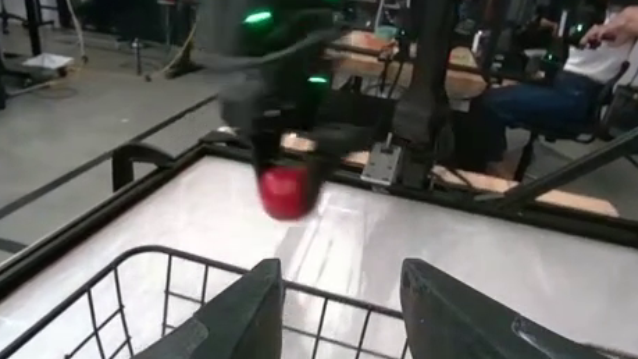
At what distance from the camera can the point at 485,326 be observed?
7.0 cm

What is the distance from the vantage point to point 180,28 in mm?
4422

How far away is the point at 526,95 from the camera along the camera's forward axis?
88.38 inches

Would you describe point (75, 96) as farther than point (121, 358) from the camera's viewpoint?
Yes

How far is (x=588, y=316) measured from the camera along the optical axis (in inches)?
20.46

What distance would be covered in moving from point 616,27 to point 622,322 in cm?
193.8

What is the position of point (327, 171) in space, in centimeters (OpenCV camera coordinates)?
(0.8, -0.7, 46.5)

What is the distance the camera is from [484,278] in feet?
1.833

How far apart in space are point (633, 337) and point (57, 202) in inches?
87.76

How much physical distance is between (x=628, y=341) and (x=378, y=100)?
1490mm

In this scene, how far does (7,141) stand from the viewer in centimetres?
257.5

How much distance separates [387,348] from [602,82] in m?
2.269

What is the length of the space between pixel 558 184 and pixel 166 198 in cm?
58.6

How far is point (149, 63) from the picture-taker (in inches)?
174.47

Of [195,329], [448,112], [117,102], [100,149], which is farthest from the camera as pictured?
[117,102]

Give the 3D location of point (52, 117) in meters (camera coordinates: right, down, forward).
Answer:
(-1.817, -0.421, 2.987)

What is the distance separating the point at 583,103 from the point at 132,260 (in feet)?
7.510

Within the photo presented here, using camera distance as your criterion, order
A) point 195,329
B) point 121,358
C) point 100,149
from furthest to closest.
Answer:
point 100,149, point 121,358, point 195,329

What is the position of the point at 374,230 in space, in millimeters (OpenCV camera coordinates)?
(77, 72, 632)

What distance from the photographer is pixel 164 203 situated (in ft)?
2.011

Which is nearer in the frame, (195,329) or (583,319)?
(195,329)

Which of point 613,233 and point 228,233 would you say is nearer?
point 228,233

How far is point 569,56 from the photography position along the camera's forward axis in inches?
87.73
